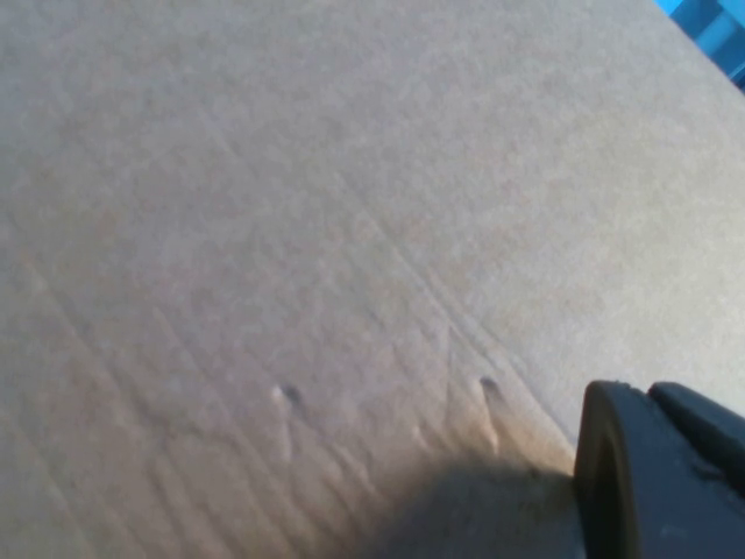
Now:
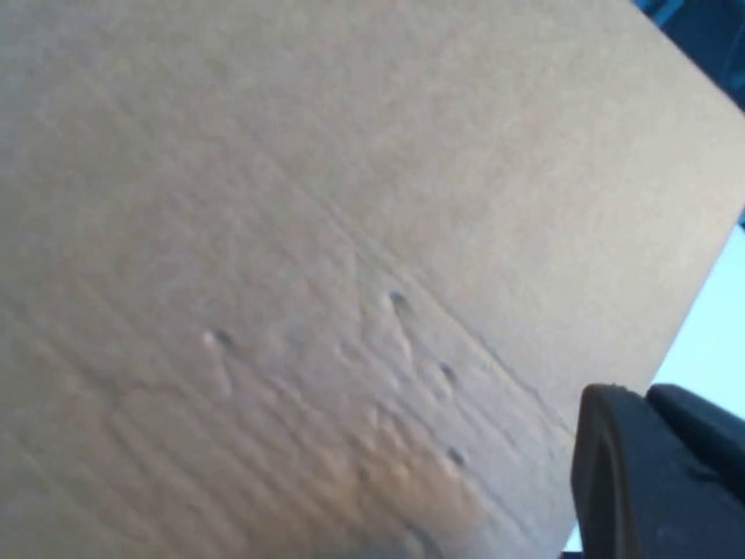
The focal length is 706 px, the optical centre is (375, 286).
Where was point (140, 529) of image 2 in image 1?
out of view
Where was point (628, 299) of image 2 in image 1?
out of view
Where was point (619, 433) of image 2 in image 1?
on the gripper
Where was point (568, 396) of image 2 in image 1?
out of view
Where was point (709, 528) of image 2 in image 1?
on the gripper
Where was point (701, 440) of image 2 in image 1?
on the gripper
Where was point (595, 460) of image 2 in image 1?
on the gripper
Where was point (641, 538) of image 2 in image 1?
on the gripper
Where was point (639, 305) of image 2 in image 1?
out of view
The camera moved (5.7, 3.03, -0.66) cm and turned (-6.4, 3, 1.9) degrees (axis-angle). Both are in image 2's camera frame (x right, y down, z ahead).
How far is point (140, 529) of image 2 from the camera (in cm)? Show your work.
In image 1: out of view, so can't triangulate
Depth ≈ 13.6 cm
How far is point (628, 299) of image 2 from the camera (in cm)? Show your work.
In image 1: out of view, so can't triangulate
Depth ≈ 21.2 cm
